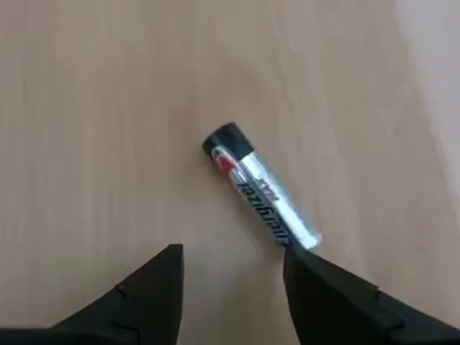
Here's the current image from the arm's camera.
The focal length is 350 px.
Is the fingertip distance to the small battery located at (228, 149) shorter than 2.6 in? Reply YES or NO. YES.
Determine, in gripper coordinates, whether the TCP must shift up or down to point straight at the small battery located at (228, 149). Up.
